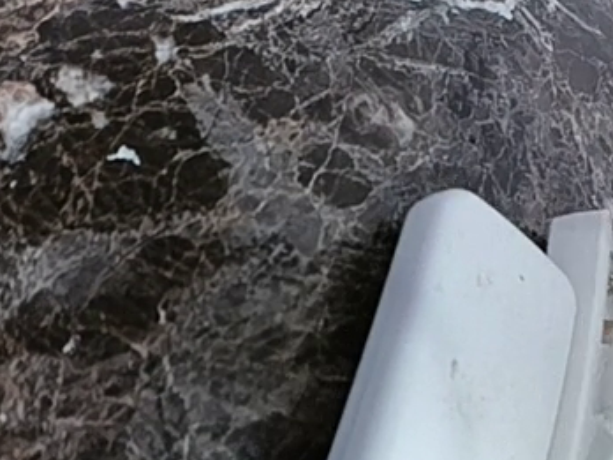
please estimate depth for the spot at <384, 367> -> about 110 mm
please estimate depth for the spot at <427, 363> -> about 111 mm
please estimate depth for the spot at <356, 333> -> about 127 mm
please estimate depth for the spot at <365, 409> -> about 107 mm
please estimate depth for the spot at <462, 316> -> about 120 mm
